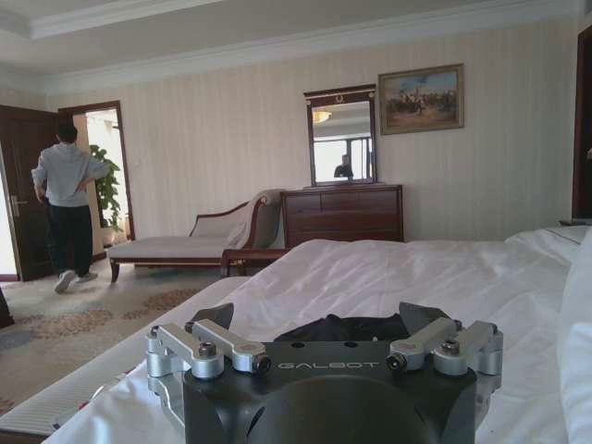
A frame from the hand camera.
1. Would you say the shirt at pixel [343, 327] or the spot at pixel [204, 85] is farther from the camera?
the spot at pixel [204, 85]
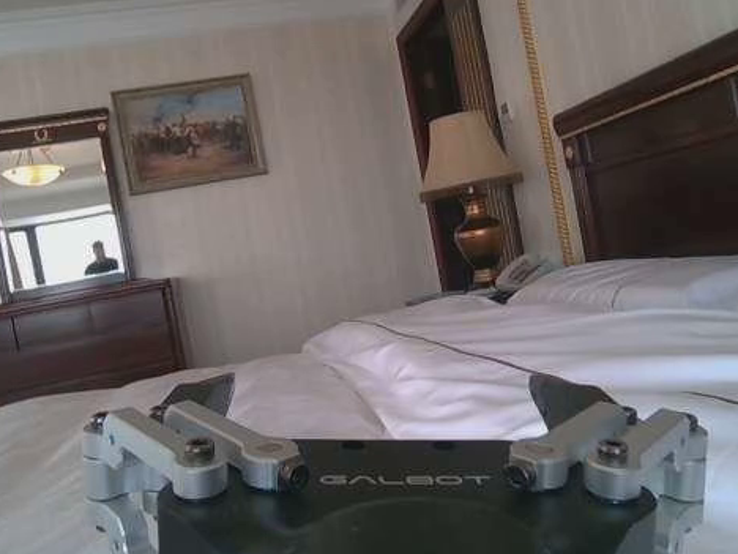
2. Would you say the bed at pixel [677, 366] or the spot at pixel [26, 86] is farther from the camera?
the spot at pixel [26, 86]
